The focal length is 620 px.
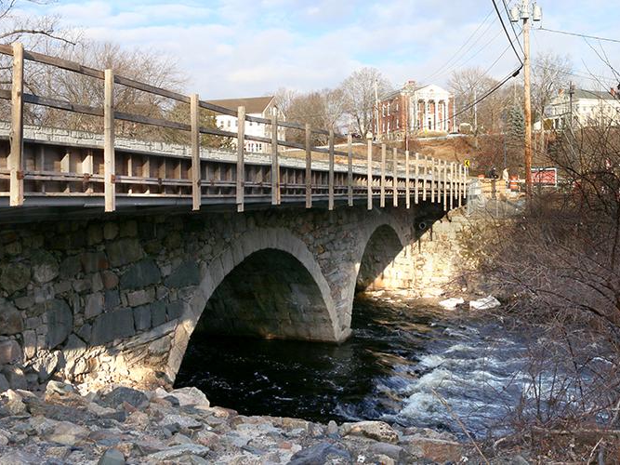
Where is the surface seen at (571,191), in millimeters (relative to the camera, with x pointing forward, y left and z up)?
(9672, -4062, 644)

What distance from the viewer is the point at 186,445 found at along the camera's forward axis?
4.40m

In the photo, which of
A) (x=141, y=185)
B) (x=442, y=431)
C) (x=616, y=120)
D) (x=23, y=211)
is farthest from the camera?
(x=442, y=431)

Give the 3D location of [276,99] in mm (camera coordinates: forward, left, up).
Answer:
(69378, 3775, 14916)

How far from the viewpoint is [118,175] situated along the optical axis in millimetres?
5469

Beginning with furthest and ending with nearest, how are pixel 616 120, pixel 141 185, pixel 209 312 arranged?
pixel 209 312 → pixel 616 120 → pixel 141 185

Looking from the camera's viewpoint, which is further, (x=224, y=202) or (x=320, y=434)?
(x=224, y=202)

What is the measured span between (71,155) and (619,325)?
15.7ft

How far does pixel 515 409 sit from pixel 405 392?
6.94 meters

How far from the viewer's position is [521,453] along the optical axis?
16.1 ft

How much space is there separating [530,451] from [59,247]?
4.72 m

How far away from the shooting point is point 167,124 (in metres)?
5.87

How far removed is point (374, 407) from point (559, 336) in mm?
6399

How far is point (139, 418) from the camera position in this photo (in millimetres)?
4979

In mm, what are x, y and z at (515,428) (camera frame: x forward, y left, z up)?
(5209, -1723, -1642)

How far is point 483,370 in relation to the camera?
13.3 m

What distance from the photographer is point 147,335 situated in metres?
7.63

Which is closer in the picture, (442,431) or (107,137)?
(107,137)

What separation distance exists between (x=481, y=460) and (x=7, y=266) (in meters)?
4.41

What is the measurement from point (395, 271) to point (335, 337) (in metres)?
9.85

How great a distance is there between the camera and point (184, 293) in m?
8.46

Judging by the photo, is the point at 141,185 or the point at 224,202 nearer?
the point at 141,185

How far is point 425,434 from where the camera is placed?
6.53 metres
